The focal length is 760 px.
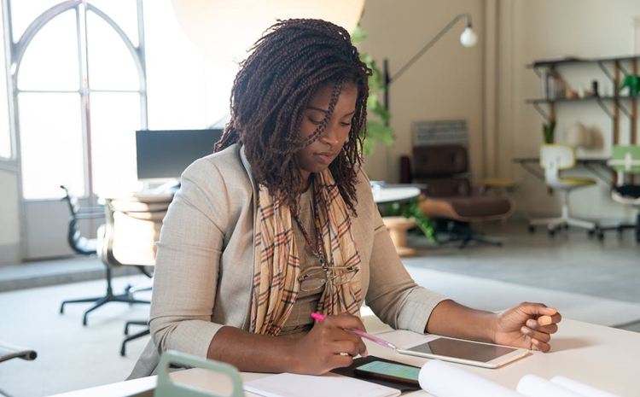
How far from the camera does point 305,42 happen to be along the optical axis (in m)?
1.51

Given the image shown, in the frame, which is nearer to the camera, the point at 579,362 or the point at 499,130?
the point at 579,362

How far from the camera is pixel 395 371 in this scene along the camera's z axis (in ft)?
4.12

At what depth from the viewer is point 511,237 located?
8219mm

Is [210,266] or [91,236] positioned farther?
[91,236]

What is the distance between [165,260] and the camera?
1.42m

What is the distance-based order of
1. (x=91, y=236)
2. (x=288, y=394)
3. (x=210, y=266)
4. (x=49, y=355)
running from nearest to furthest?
(x=288, y=394), (x=210, y=266), (x=49, y=355), (x=91, y=236)

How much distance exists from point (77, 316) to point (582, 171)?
21.1 feet

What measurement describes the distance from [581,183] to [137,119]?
15.5ft

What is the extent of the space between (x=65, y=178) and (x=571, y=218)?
554 cm

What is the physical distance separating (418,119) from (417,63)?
25.8 inches

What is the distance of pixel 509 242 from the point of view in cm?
783

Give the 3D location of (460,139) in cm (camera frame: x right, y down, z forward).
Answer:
(175, -73, 946)

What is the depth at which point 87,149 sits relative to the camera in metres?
6.97

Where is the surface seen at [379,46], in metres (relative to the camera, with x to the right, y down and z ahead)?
(0.67, -1.72, 8.62)

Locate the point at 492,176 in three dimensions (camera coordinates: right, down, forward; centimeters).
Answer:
(225, -29, 991)

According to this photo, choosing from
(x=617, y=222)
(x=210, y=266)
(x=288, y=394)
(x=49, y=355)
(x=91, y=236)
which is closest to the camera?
(x=288, y=394)

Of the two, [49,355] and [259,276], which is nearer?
[259,276]

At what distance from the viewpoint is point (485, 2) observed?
9.73m

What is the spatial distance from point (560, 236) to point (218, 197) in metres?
7.34

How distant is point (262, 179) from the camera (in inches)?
60.6

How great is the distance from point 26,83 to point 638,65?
646 cm

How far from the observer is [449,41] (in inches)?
368
